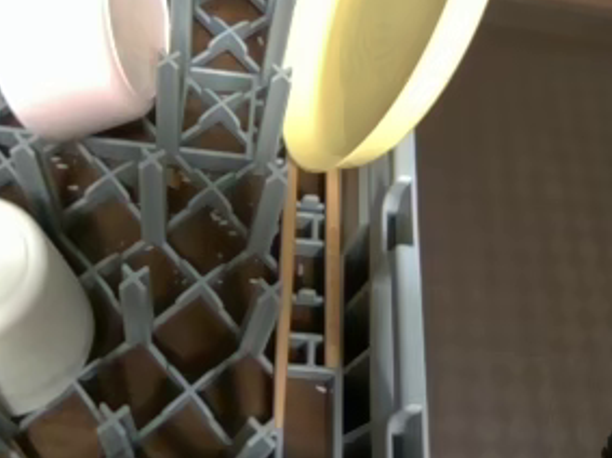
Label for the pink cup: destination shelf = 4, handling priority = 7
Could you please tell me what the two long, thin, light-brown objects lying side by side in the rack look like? They look like a pair of wooden chopsticks.
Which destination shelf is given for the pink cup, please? Shelf 4
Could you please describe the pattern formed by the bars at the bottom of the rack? The bars cross diagonally to form a diamond-shaped lattice.
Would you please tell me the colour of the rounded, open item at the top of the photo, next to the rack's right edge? It is yellow.
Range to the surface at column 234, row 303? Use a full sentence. The distance between the lens and the surface at column 234, row 303 is 14.3 in.
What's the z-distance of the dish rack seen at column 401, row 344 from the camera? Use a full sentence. The camera depth at the dish rack seen at column 401, row 344 is 10.7 in.
